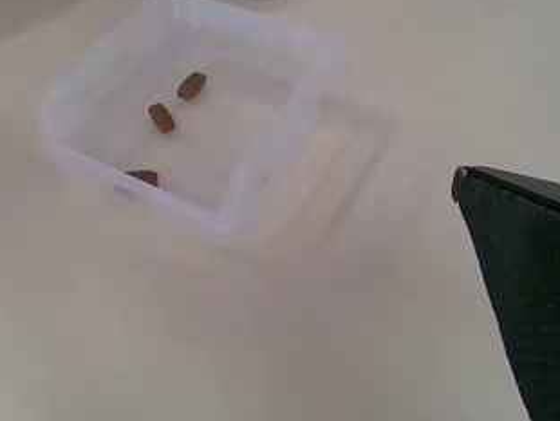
Along the camera's viewing axis, pixel (255,237) is 300 millimeters out.
Looking at pixel (541,329) and pixel (96,105), what sits nearer the lens is pixel (541,329).
Seen from the camera, pixel (56,4) lies at a depth of 401 millimeters.
The distance from pixel (56,4) to pixel (541,329) is 377 millimeters.
